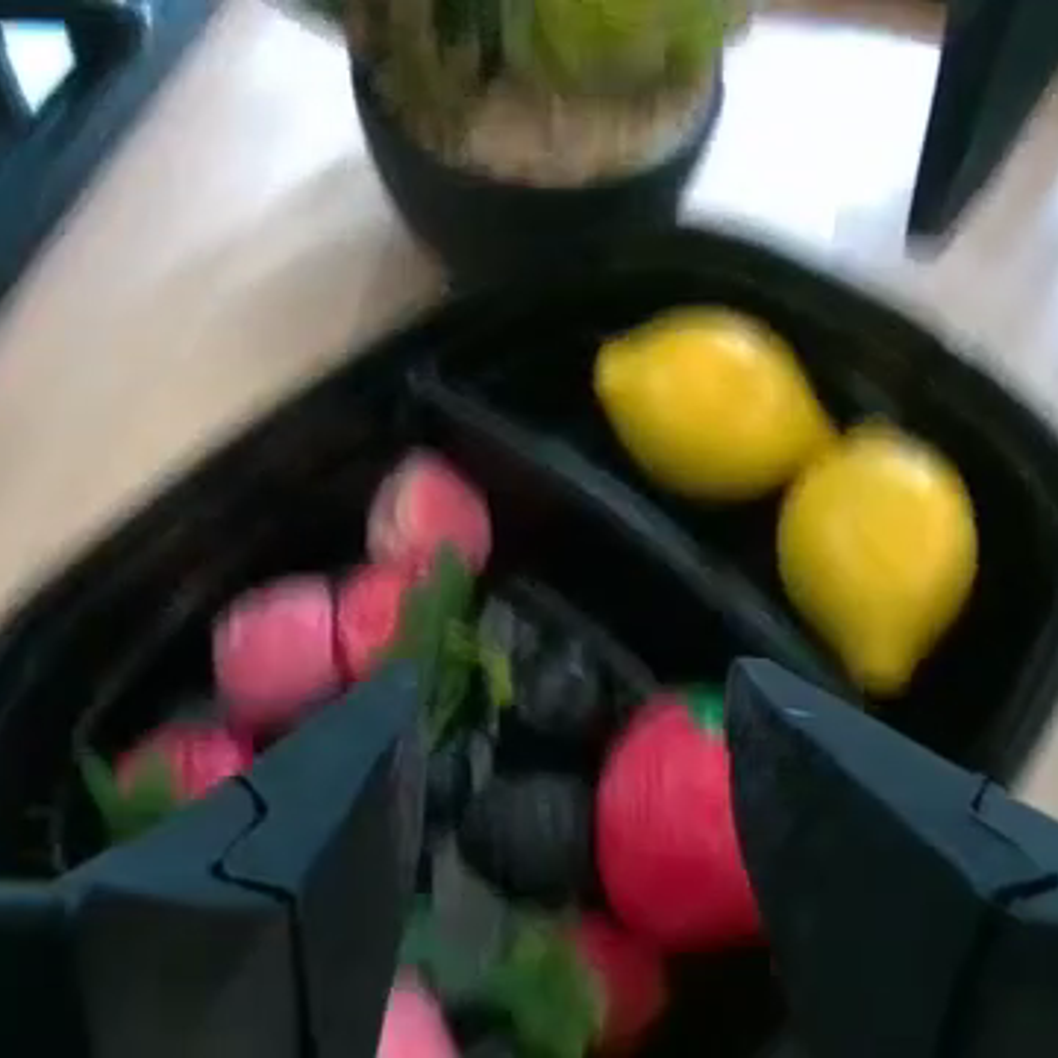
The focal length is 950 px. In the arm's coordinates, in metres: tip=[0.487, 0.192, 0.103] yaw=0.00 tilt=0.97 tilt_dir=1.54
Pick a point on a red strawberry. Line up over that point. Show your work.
Red strawberry: pixel (671, 830)
Spot straight below the gripper: (534, 908)
Error right in the image ≈ 0.024 m
Error up in the image ≈ 0.010 m
Image right, in the arm's axes = (cos(yaw), sin(yaw)) = (cos(0.00), sin(0.00)) = (1.000, 0.000)
Image up, in the arm's axes = (-sin(yaw), cos(yaw)) = (0.000, 1.000)
Move = error right × image right + error up × image up = 0.024 × (1.000, 0.000) + 0.010 × (0.000, 1.000) = (0.024, 0.010) m
Goal = tip + move = (0.487, 0.192) + (0.024, 0.010) = (0.511, 0.202) m
Distance to move = √(0.024² + 0.010²) = 0.026 m
Lined up before the move (within 0.02 m)? 0.026 ≥ 0.02, so no
